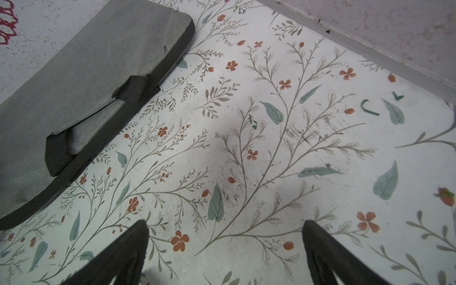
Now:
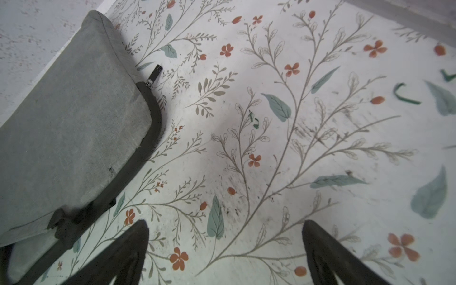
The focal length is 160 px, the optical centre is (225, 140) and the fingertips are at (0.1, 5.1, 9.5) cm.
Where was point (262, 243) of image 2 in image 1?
[257, 224]
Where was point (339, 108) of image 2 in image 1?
[320, 116]
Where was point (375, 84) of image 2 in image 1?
[347, 99]
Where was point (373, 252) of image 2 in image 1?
[346, 227]
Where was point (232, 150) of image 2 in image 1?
[233, 146]
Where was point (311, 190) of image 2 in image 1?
[299, 179]
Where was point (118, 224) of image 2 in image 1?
[121, 212]
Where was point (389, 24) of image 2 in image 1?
[358, 57]
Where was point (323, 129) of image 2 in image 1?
[308, 131]
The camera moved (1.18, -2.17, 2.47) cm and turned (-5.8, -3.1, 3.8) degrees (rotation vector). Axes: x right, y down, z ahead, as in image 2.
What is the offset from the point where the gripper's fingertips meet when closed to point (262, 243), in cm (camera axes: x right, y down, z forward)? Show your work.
Same point in image 1: (257, 224)
Lens distortion: small
Corrected for the turn = (257, 224) rotated by (5.8, 3.1, -3.8) degrees = (269, 203)
Disparity in y = 203 - 243 = -40 px
Pixels from centre = 203 - 140 = 63 px
Depth = (focal length * move down - pixels from centre * move ahead) / disparity = (160 * (-2.17) - 63 * 2.47) / (-40) = (-347.2 - 155.61) / (-40) = -502.81 / (-40) = 12.6 cm
Right of the camera ≈ 2.9 cm
Down from the camera ≈ 7.6 cm
Offset = (right, down, depth) - fingertips = (2.9, 7.6, 12.6) - (0.1, 5.1, 9.5) = (2.8, 2.5, 3.1) cm
Between the fingers? no
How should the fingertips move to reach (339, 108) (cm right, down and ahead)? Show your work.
Same point in image 1: (320, 116)
Lens distortion: small
Corrected for the turn = (320, 116) rotated by (5.8, 3.1, -3.8) degrees = (332, 91)
Disparity in y = 91 - 108 = -17 px
Pixels from centre = 91 - 140 = -49 px
Depth = (focal length * move down - pixels from centre * move ahead) / disparity = (160 * (-2.17) - (-49) * 2.47) / (-17) = (-347.2 - (-121.03)) / (-17) = -226.17 / (-17) = 13.3 cm
Right of the camera ≈ 9.4 cm
Down from the camera ≈ -2.5 cm
Offset = (right, down, depth) - fingertips = (9.4, -2.5, 13.3) - (0.1, 5.1, 9.5) = (9.3, -7.6, 3.8) cm
Between the fingers? no
